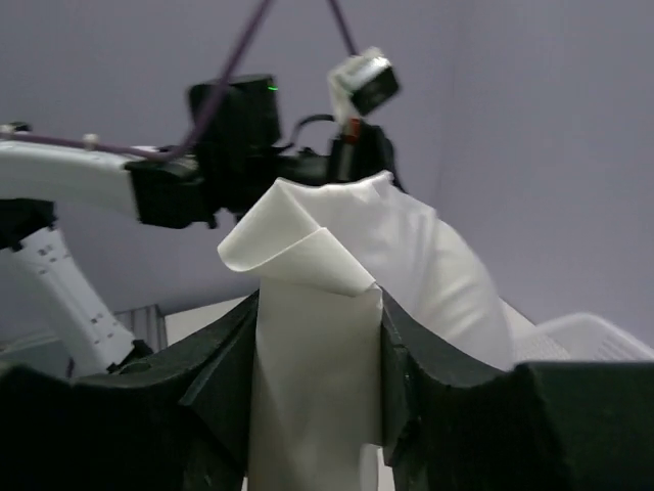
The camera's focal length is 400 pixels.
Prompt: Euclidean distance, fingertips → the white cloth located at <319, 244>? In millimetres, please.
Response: It measures 37 millimetres.

